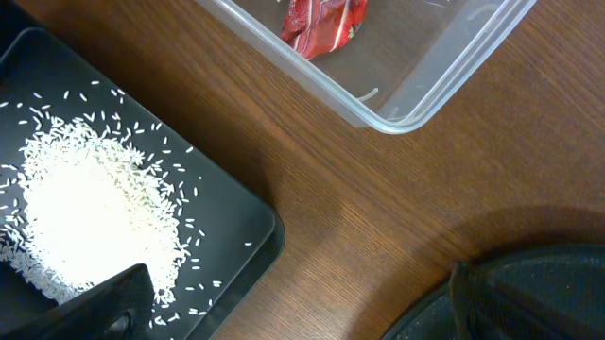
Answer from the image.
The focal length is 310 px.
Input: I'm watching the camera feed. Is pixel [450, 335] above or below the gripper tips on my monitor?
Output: In the camera image, pixel [450, 335] is below the gripper tips.
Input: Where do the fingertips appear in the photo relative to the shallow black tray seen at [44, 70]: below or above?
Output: In the photo, the fingertips are below the shallow black tray seen at [44, 70].
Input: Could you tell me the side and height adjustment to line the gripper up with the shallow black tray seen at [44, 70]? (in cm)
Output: 20.1 centimetres left and 3.9 centimetres up in the end effector's frame.
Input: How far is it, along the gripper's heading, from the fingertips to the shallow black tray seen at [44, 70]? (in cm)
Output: Approximately 17.5 centimetres.
